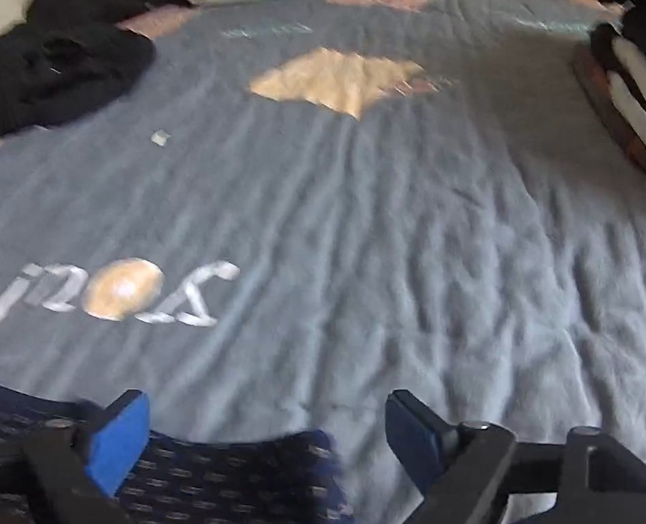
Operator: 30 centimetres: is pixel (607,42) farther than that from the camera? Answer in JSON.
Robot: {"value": true}
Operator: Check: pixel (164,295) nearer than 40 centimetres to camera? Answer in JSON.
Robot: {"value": true}
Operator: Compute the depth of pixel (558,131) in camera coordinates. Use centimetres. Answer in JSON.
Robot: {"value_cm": 45.9}
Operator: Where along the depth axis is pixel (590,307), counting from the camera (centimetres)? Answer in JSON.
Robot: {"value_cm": 28.9}
